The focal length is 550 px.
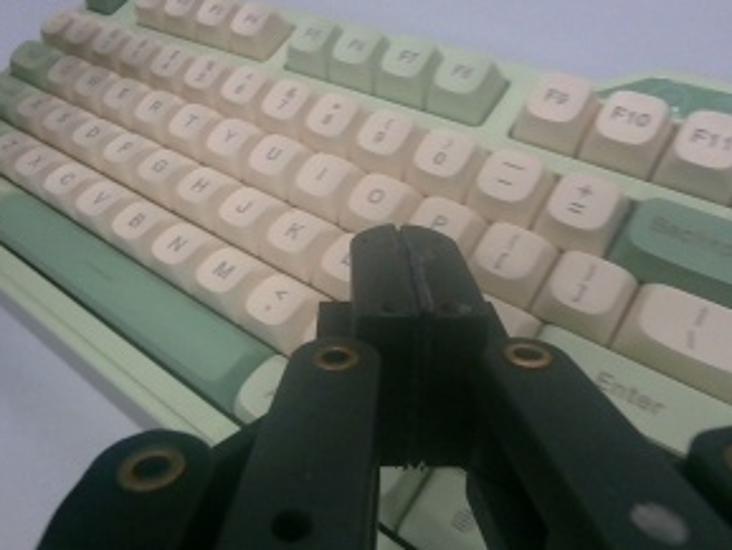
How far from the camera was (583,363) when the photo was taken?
0.11m

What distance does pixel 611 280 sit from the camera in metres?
0.12

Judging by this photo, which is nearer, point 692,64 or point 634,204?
point 634,204

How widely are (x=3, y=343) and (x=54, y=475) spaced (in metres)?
0.06

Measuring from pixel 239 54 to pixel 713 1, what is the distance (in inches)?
7.17

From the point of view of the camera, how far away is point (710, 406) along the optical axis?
0.10 metres

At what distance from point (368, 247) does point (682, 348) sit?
66 millimetres

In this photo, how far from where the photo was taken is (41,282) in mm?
164

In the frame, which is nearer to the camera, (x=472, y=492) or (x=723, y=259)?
(x=472, y=492)

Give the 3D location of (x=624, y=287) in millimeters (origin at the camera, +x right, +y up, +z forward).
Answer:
(55, -3, 118)

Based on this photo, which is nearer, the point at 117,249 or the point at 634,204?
the point at 634,204

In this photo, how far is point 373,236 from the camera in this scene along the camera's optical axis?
10.7 centimetres

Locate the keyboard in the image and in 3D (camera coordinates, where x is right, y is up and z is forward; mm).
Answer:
(203, 135), at (-52, 45, 175)

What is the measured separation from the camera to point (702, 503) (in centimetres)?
5.1

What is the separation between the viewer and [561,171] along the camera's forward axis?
141mm

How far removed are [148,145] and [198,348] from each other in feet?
0.27

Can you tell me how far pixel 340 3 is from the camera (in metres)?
0.26

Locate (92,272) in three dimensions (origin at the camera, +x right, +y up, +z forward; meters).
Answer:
(-0.077, 0.001, 0.155)
